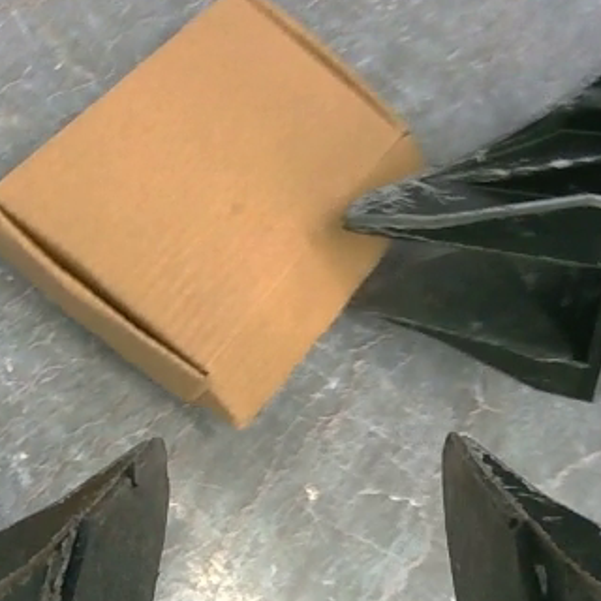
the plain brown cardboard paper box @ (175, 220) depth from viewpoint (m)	0.227
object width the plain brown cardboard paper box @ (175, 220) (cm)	10.1
